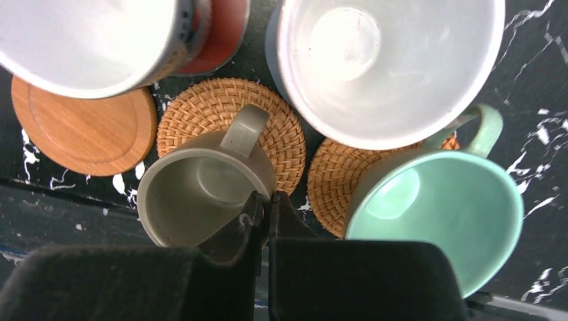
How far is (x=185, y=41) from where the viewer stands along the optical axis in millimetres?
101

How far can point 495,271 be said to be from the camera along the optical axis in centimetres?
14.9

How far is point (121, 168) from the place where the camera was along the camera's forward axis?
0.199 m

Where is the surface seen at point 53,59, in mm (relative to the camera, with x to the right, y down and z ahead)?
(-78, -35, 97)

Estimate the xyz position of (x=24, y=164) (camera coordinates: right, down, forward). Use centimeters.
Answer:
(-18.8, 0.1, 20.8)

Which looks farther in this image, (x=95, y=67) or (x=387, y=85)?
(x=387, y=85)

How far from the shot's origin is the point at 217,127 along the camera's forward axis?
18.7 centimetres

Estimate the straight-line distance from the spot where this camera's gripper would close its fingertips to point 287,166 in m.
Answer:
0.051

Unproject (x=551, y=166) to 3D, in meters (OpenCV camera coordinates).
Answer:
(0.184, 0.002, 0.198)

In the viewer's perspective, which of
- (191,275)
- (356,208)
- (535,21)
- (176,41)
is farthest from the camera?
(535,21)

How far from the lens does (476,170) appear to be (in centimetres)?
13.7

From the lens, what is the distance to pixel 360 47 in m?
0.164

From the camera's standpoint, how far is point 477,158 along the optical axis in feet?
0.419

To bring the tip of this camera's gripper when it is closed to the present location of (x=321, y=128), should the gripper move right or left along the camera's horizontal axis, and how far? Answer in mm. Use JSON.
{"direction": "right", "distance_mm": 20}

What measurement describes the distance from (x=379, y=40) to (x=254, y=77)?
0.248ft

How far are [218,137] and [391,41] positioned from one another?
0.104 meters

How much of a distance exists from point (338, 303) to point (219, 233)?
0.063m

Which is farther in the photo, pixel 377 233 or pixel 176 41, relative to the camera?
pixel 377 233

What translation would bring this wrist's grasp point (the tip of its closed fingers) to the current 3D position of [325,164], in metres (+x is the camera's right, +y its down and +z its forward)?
(0.035, -0.017, 0.046)

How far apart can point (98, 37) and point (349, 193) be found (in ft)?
0.544

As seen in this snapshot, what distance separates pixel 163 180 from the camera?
14.8cm

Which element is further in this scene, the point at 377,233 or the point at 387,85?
the point at 377,233

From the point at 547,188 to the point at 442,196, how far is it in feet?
0.301

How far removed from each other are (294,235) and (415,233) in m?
0.138

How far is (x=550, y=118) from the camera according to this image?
0.185 metres

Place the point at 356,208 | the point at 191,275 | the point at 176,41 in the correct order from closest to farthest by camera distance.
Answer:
the point at 191,275
the point at 176,41
the point at 356,208

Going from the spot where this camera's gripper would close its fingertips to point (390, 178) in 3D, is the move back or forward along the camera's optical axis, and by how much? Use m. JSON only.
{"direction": "back", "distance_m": 0.019}
